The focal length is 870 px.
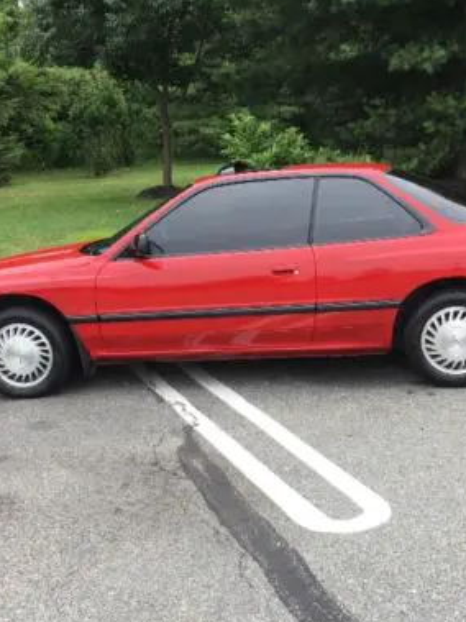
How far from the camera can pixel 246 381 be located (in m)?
5.64

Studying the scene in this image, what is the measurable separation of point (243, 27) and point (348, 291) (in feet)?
37.7

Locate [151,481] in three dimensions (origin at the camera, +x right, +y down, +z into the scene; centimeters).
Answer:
(-38, 80, 405)

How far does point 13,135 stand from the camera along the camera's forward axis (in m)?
30.4

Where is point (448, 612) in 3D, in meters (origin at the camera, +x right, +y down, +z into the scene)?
(0.70, 0.98, 2.79)

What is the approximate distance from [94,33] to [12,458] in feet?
48.9

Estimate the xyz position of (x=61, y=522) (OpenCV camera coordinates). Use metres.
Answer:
(-0.72, 0.89, 3.63)

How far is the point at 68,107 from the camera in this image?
115ft

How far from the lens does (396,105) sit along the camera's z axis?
545 inches

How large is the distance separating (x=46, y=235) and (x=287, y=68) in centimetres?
472

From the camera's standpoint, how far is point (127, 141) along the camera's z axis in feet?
104

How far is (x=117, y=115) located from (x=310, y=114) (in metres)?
17.6

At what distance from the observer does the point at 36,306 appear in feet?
18.0

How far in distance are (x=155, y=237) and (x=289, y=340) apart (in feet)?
3.48

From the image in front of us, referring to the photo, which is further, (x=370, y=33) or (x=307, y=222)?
(x=370, y=33)

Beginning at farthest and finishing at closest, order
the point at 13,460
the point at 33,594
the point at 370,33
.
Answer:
1. the point at 370,33
2. the point at 13,460
3. the point at 33,594

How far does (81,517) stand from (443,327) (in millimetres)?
2570

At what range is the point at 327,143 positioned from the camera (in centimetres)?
1471

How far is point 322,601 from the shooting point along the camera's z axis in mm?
2896

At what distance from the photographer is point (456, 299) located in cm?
520

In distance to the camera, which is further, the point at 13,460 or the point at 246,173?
the point at 246,173

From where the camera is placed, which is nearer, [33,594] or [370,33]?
[33,594]

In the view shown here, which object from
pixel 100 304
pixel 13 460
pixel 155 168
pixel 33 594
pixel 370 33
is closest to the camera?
pixel 33 594
